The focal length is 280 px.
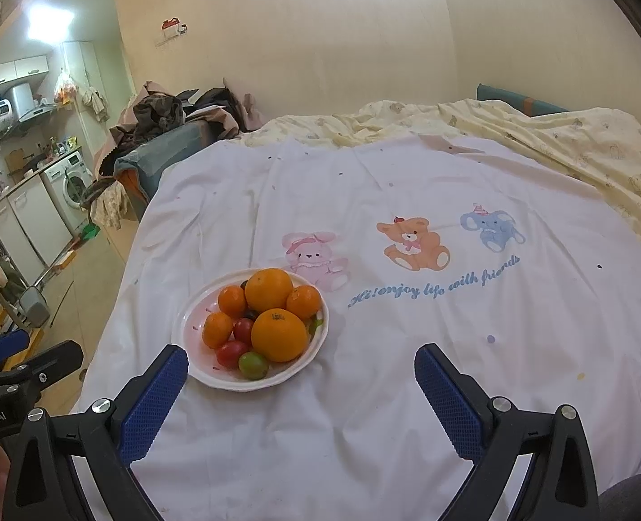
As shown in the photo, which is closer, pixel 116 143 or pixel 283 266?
pixel 283 266

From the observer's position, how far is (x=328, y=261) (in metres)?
0.418

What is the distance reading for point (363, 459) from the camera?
0.192 meters

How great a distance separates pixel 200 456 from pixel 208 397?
0.070m

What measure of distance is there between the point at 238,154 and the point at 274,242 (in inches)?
17.76

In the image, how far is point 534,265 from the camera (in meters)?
0.326

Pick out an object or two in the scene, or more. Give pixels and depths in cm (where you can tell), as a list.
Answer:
- white plate (191, 324): 33.0 cm
- sheet (425, 329): 30.0 cm
- yellow blanket (537, 140)

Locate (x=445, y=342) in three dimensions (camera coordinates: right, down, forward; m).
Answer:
(0.143, 0.091, 0.282)

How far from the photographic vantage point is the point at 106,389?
0.771ft

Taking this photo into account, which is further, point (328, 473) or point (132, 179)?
point (132, 179)

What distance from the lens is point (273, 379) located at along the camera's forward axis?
0.255m

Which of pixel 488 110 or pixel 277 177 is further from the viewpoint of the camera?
pixel 488 110

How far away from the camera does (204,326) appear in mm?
310

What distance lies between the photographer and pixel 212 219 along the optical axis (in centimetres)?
54.9

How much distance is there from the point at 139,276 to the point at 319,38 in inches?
63.75

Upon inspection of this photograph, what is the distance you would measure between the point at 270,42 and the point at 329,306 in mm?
1621

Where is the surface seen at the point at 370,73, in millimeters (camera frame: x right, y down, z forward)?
(324, -1147, 1405)

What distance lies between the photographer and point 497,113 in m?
0.860
